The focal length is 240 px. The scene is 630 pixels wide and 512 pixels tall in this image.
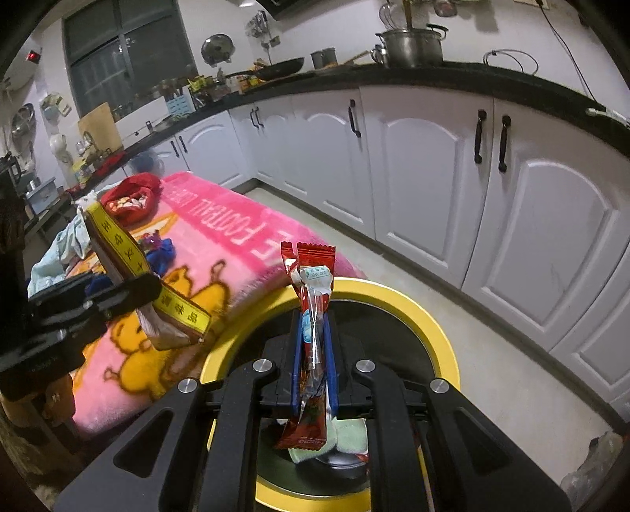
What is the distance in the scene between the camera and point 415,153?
1.826 feet

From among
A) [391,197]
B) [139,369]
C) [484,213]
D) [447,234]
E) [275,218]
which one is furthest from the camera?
[391,197]

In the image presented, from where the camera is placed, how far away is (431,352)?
21.1 centimetres

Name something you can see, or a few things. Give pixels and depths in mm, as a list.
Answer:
- red wrapper (311, 315): 109 mm
- bin (441, 339): 208 mm

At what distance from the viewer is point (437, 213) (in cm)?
61.5

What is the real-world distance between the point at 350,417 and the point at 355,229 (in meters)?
1.097

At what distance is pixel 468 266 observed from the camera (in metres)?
0.612

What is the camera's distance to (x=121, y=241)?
0.110 m

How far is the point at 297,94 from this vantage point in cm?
78.3

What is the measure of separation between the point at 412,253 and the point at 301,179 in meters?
0.677

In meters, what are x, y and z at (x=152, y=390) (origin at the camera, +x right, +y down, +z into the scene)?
(-0.181, 0.148, 0.197)

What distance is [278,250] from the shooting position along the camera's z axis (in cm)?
29.6

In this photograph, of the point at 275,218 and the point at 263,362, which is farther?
the point at 275,218

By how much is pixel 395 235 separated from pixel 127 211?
84.8 centimetres

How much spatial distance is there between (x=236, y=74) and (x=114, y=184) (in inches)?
35.93

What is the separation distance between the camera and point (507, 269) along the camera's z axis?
48.4 cm

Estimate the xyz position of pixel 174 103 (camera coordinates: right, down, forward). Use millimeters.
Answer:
(-1185, -1336, 1499)

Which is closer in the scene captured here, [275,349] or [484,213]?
[275,349]
